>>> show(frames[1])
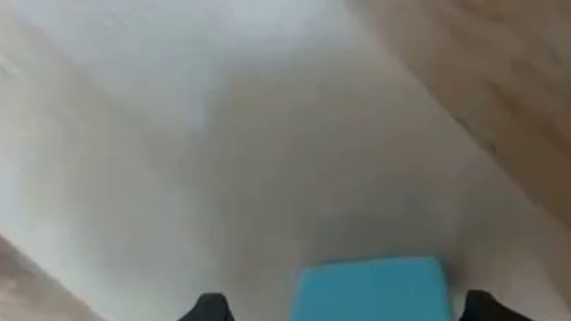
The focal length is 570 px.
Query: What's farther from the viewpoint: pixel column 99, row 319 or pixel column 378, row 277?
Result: When pixel column 99, row 319 and pixel column 378, row 277 are compared by camera distance, the farther is pixel column 99, row 319.
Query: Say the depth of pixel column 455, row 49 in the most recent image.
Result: Pixel column 455, row 49 in the most recent image appears at a camera distance of 101 millimetres.
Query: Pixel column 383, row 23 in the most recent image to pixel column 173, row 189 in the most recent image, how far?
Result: Measured in 3D, the distance from pixel column 383, row 23 in the most recent image to pixel column 173, row 189 in the most recent image is 52 millimetres.
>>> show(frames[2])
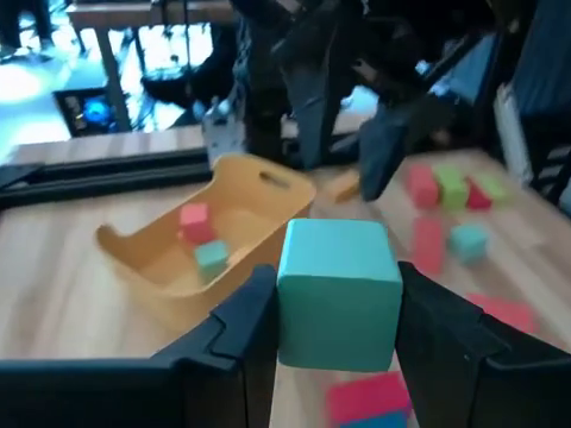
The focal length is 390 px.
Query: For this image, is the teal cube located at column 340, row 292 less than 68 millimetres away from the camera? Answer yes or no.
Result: no
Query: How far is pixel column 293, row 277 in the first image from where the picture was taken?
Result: Pixel column 293, row 277 in the first image is at a depth of 119 millimetres.
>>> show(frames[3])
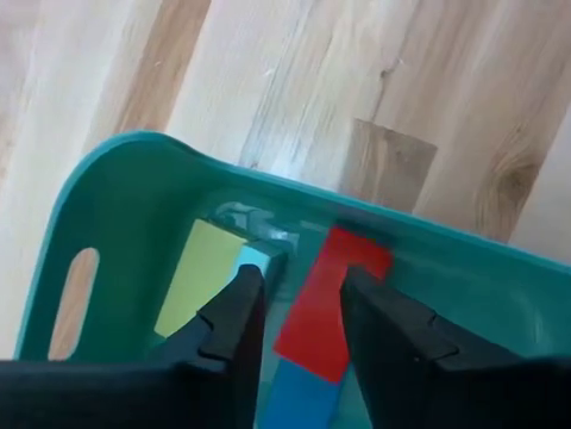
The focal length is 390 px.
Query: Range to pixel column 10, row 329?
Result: Relative to the camera, pixel column 10, row 329 sits at a depth of 218 millimetres.
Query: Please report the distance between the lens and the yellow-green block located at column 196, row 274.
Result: The yellow-green block located at column 196, row 274 appears at a camera distance of 180 millimetres.
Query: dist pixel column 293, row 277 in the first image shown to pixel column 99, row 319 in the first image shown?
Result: The distance separating pixel column 293, row 277 in the first image shown and pixel column 99, row 319 in the first image shown is roughly 48 millimetres.
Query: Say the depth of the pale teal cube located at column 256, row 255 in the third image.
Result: Seen from the camera, the pale teal cube located at column 256, row 255 in the third image lies at a depth of 168 millimetres.
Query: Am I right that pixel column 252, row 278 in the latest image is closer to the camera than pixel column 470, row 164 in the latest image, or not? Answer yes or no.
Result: yes
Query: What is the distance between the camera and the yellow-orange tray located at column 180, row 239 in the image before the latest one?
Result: From the lens, the yellow-orange tray located at column 180, row 239 in the image before the latest one is about 432 millimetres away.
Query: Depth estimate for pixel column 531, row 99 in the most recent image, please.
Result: Judging by eye, pixel column 531, row 99 in the most recent image is 176 millimetres from the camera.
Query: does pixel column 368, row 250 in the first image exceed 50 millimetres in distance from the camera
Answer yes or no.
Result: yes
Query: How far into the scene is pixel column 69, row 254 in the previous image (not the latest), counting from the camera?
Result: In camera coordinates, pixel column 69, row 254 in the previous image (not the latest) has a depth of 447 millimetres.
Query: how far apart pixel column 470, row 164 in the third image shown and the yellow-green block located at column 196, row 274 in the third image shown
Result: The vector from pixel column 470, row 164 in the third image shown to the yellow-green block located at column 196, row 274 in the third image shown has a length of 136 millimetres.
